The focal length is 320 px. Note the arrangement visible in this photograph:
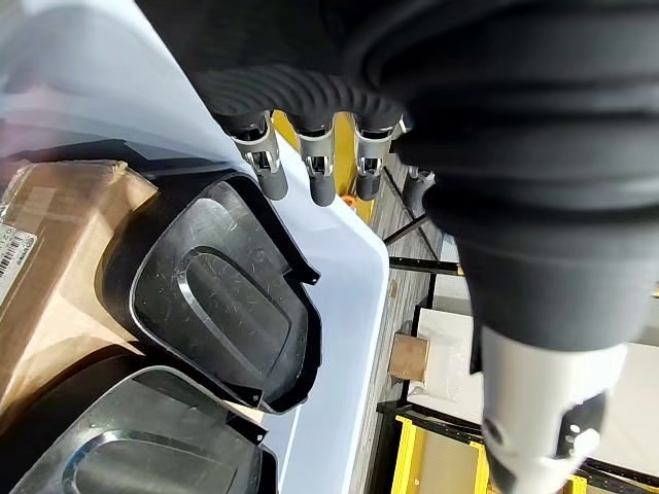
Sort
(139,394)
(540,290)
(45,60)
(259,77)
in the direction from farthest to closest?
(139,394)
(45,60)
(259,77)
(540,290)

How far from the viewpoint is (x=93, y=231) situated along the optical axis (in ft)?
0.611

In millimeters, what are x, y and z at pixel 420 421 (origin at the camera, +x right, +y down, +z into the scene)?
(334, 624, 1292)

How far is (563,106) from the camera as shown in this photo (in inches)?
1.66

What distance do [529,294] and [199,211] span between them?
0.221 metres

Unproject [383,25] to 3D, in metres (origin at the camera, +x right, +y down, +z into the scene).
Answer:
(0.007, -0.038, 0.051)

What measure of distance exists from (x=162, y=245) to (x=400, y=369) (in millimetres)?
1321

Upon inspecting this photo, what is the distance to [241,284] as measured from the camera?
28.2cm

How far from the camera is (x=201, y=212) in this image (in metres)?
0.230

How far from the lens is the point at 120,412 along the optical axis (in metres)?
0.202

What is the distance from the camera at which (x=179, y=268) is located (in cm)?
22.7

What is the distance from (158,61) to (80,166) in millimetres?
88

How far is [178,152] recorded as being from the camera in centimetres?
22.4

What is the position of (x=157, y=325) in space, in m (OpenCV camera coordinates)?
(-0.120, 0.040, 0.215)

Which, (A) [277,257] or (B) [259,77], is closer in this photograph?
(B) [259,77]

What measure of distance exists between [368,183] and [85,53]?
0.476 ft

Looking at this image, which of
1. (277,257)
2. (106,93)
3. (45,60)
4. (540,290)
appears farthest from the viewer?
(277,257)

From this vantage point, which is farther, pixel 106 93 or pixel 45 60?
pixel 106 93

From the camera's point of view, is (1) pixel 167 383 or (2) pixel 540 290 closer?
(2) pixel 540 290

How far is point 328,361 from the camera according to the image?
0.417 meters

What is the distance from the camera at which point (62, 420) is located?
0.169 m

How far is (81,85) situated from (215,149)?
0.246ft

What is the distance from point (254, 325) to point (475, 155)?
11.16 inches
